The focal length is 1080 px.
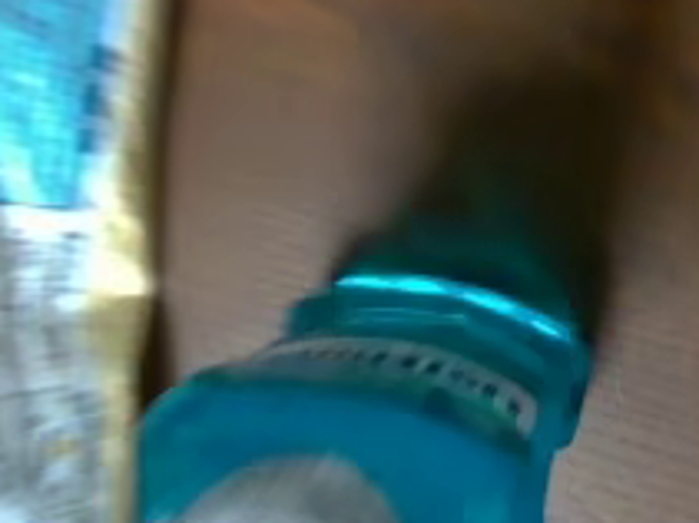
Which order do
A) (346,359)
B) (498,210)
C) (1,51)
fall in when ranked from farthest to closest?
(498,210)
(1,51)
(346,359)

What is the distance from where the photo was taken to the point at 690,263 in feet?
0.890

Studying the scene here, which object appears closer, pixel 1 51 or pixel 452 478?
pixel 452 478

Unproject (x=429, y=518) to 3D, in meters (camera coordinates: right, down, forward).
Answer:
(0.012, 0.039, 0.161)

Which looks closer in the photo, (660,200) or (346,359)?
(346,359)

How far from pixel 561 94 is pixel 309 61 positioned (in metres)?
0.065

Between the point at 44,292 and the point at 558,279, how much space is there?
132 mm

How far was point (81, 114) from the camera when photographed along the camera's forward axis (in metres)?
0.266

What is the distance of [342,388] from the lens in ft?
0.553

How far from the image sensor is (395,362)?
7.13 inches

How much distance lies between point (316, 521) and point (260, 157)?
0.174 metres

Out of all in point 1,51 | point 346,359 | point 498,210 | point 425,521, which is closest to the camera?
point 425,521

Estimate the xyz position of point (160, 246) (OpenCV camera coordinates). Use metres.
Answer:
(-0.053, -0.004, 0.302)

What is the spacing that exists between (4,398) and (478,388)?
13.7cm

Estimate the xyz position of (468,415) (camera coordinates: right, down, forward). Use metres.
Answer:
(0.019, 0.025, 0.171)

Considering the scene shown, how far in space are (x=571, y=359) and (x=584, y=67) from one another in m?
0.072

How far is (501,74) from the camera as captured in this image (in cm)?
27.5

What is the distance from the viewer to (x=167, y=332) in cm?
30.6

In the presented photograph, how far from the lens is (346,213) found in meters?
0.289

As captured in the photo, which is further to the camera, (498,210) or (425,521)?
(498,210)

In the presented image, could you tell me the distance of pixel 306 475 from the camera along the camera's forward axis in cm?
13.8

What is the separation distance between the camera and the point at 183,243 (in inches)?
11.83

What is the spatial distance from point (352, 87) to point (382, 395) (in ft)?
0.435
